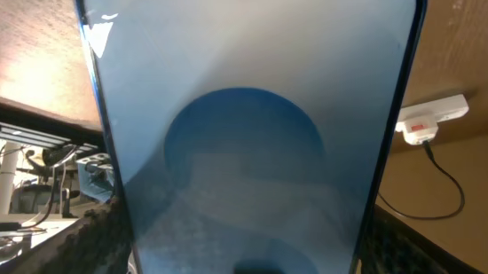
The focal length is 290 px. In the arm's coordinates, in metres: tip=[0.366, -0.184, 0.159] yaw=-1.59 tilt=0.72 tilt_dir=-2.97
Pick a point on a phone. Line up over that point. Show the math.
Phone: pixel (248, 52)
Going straight down, the gripper lands at: (247, 216)
Offset right in the image ≈ 0.005 m
Offset up in the image ≈ 0.046 m
Image right, in the arm's axes = (cos(yaw), sin(yaw)) = (cos(-1.59), sin(-1.59)) = (-0.019, -1.000)
Image up, in the arm's axes = (-sin(yaw), cos(yaw)) = (1.000, -0.019)
Move = offset right × image right + offset up × image up = 0.005 × (-0.019, -1.000) + 0.046 × (1.000, -0.019) = (0.046, -0.006) m
New position = tip + move = (0.366, -0.184) + (0.046, -0.006) = (0.412, -0.190) m
Distance to move = √(0.046² + (-0.006)²) = 0.046 m
Lined up before moving (within 0.02 m)? 0.046 ≥ 0.02, so no
